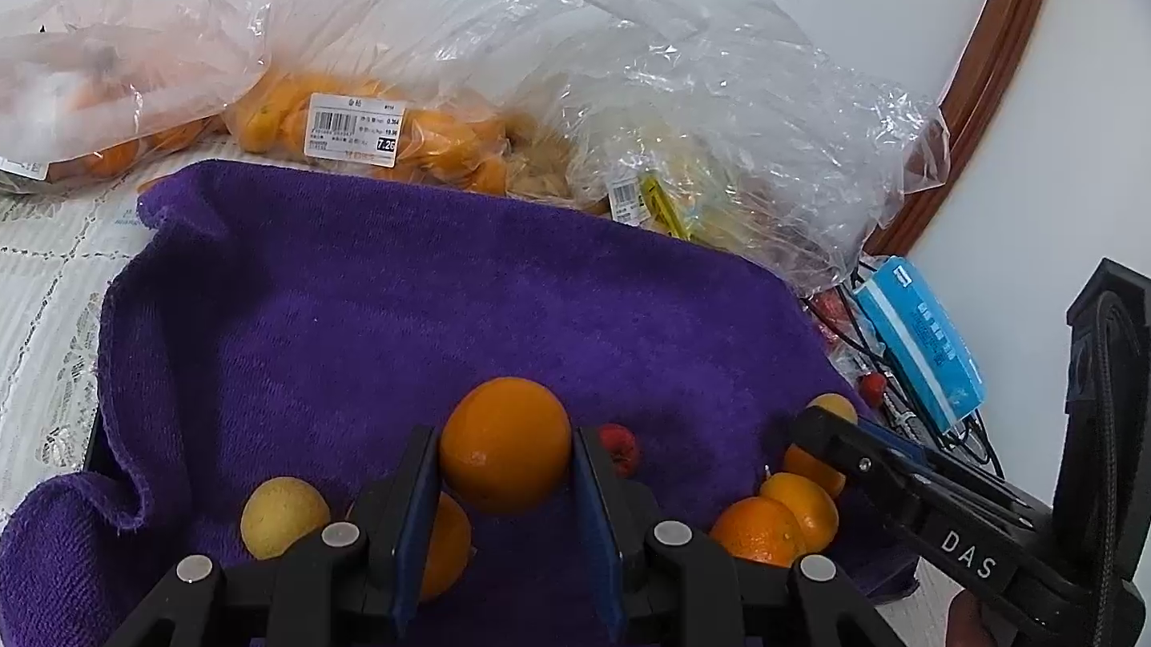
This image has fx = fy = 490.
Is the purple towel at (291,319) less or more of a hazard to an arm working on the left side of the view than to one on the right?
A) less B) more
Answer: B
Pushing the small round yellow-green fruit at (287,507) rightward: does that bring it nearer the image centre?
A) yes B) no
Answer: A
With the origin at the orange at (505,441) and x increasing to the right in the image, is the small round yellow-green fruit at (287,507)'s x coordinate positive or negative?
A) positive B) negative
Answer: B
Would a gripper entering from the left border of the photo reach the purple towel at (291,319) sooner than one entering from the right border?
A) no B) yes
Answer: B
